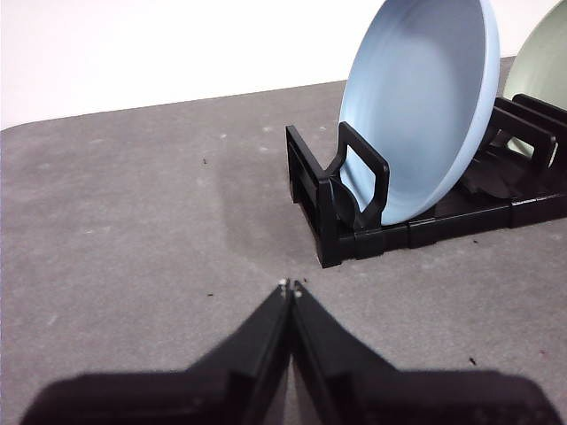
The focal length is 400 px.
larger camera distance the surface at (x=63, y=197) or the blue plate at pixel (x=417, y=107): The surface at (x=63, y=197).
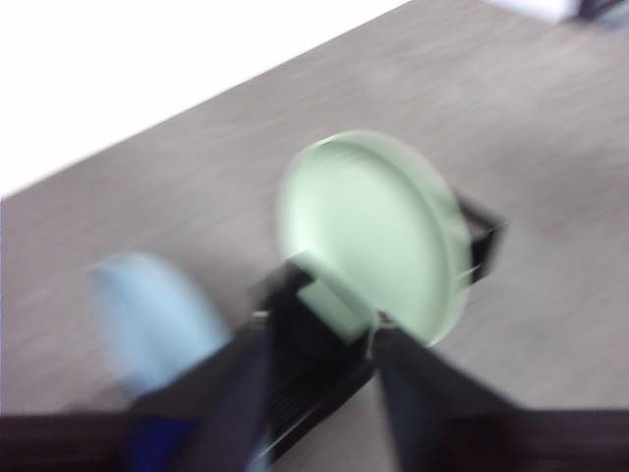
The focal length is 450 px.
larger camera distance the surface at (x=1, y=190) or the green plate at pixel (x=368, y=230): The surface at (x=1, y=190).
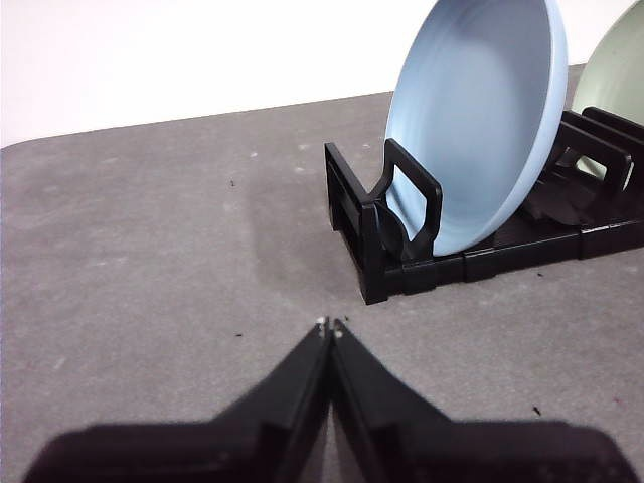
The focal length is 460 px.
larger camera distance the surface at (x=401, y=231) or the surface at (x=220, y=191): The surface at (x=220, y=191).
